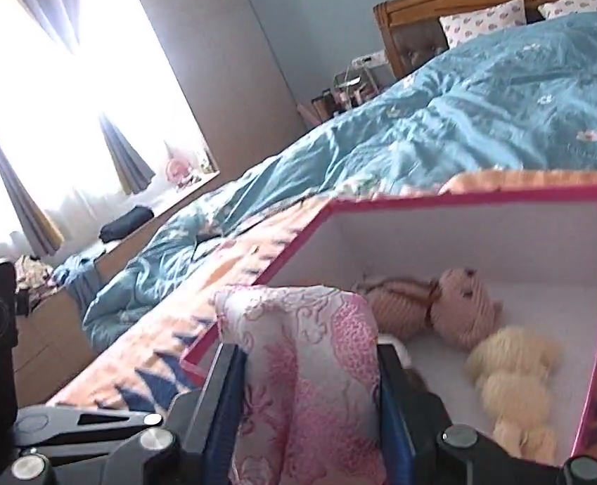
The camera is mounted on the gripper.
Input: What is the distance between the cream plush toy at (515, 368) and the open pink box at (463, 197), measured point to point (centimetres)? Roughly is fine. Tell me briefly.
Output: Best guess: 15 cm.
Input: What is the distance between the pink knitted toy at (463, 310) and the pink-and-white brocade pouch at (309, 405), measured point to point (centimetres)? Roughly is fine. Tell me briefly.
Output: Best guess: 25 cm.
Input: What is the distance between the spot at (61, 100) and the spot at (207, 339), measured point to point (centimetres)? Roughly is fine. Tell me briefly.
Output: Best guess: 239 cm.
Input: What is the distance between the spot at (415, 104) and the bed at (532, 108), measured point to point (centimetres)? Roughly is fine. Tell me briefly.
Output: Best guess: 52 cm.
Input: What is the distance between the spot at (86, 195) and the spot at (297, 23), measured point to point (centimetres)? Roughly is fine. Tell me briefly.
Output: Best guess: 169 cm.
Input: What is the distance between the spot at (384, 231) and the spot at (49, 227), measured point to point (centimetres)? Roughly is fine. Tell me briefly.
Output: Best guess: 225 cm.
